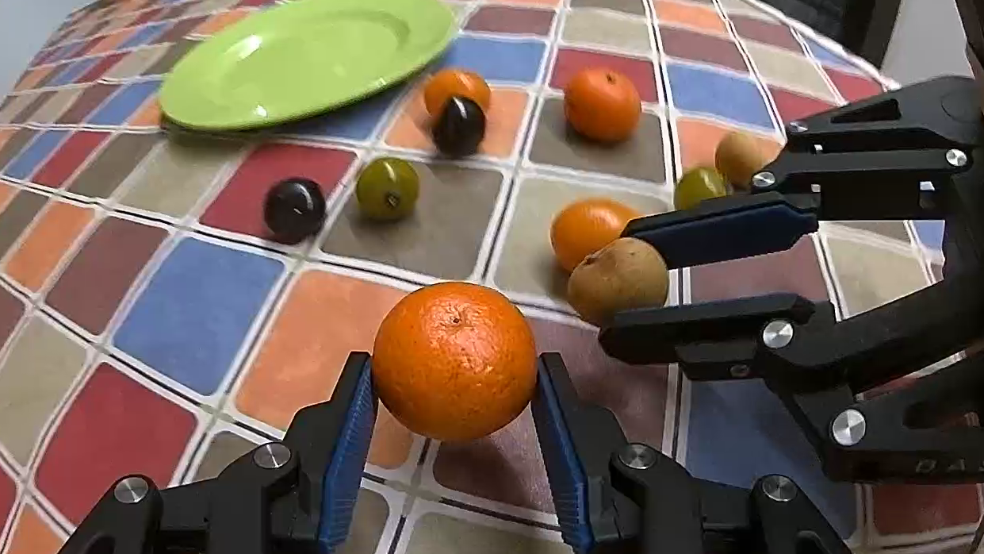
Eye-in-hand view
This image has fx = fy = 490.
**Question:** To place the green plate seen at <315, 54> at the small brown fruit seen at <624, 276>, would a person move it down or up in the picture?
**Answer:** Down

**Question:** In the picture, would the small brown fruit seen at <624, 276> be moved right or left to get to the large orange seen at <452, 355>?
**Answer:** Left

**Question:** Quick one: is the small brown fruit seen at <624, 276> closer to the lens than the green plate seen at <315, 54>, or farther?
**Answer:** Closer

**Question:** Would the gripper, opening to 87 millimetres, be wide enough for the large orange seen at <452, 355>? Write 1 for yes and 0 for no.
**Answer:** 1

